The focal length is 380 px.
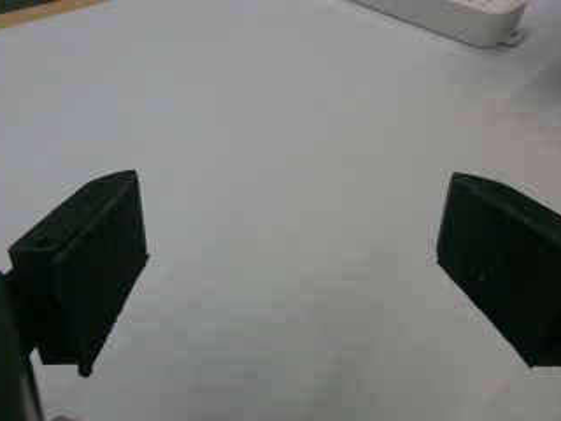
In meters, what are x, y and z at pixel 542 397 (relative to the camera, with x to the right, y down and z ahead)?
(0.103, 0.074, 0.153)

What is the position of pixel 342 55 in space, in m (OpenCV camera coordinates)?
(0.057, -0.142, 0.351)

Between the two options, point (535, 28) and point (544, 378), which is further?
point (535, 28)

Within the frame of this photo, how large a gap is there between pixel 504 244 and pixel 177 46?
0.349 meters

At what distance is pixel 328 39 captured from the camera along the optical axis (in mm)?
374

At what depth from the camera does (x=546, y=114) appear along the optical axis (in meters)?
0.293

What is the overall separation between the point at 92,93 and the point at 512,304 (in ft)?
1.033

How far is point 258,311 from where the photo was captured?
17.4 centimetres

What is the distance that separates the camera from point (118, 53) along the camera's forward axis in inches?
13.55

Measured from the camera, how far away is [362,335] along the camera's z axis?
16.8cm

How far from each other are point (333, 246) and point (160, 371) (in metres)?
0.102

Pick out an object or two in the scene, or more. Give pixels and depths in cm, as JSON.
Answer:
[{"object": "power strip", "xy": [453, 16], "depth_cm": 36.7}]

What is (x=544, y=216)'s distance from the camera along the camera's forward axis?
80 millimetres

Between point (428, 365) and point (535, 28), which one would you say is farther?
point (535, 28)

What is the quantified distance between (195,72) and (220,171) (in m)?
0.130

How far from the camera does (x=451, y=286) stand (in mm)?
186

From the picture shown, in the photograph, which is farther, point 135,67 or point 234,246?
point 135,67

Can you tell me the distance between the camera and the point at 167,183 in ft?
0.754
